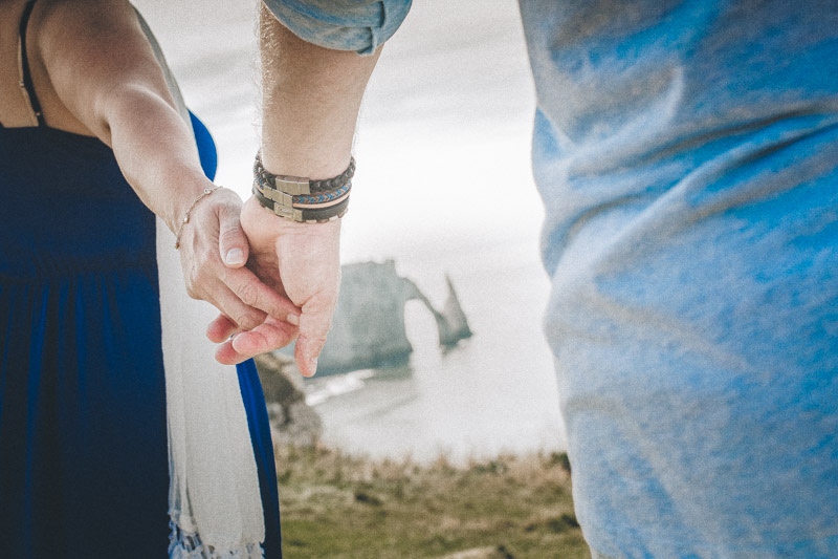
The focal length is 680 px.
From the viewpoint of this photo, the beaded bracelet at x=303, y=194 is 447 millimeters away.
The thin gold bracelet at x=189, y=212 has a depth from the camera of 517 millimeters.
From where the picture was taken, the surface at x=549, y=47 is about 346 millimeters away.
The image puts the surface at x=64, y=119 at a depth of 621 millimeters.
The estimated depth of the surface at x=590, y=349 from the camera is 332 millimeters.
The Euclidean distance from the thin gold bracelet at x=189, y=212 to the surface at x=590, y=349 measures 328 millimeters.
